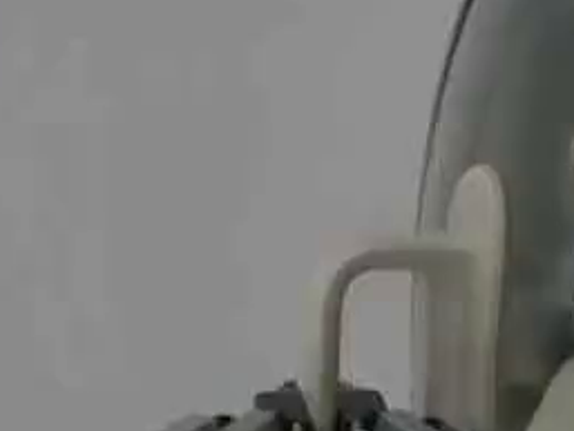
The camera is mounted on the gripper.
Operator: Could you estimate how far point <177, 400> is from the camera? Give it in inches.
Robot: approx. 19.4 in
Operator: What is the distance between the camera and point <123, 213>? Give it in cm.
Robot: approx. 49.0 cm
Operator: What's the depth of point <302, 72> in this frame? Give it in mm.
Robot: approx. 506 mm
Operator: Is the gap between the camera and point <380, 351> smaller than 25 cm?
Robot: no
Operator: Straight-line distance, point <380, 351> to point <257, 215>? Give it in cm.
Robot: approx. 12.8 cm
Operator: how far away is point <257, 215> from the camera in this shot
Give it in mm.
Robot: approx. 500 mm
